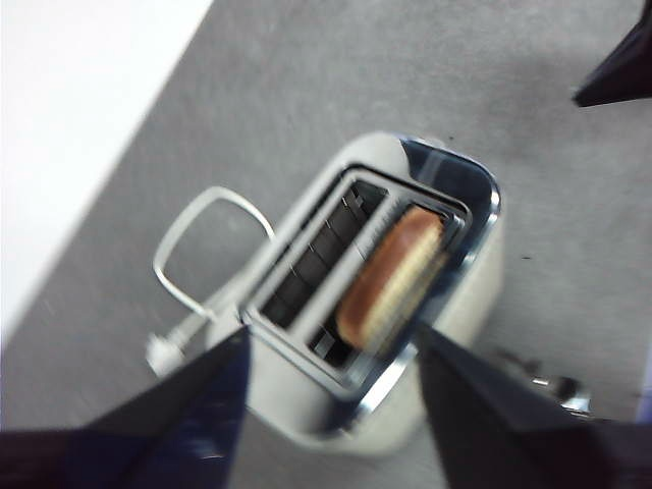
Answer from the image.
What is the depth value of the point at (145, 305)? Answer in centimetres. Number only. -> 62.0
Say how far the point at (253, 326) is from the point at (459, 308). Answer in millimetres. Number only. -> 158
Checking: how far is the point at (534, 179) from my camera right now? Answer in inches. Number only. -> 20.8
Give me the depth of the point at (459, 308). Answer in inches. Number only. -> 13.9
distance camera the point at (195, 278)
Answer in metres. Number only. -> 0.612
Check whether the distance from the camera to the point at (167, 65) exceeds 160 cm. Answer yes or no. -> No
